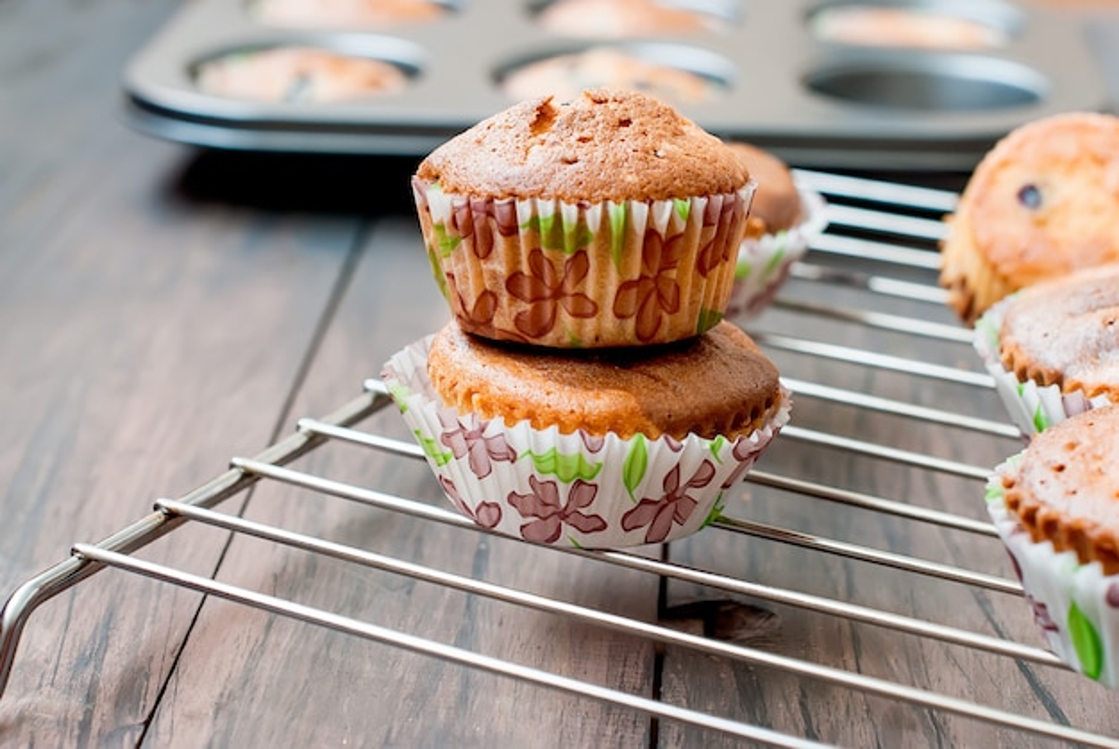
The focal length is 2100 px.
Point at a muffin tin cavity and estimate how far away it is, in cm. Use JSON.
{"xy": [928, 83], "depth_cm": 69.2}
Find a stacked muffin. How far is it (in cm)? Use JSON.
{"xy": [588, 322], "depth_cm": 39.6}
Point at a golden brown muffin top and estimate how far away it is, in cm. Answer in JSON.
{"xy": [614, 383], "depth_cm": 39.4}
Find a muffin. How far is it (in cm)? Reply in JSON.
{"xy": [590, 433], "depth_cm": 38.8}
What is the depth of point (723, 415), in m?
0.40
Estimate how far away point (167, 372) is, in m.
0.52
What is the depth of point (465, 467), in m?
0.40
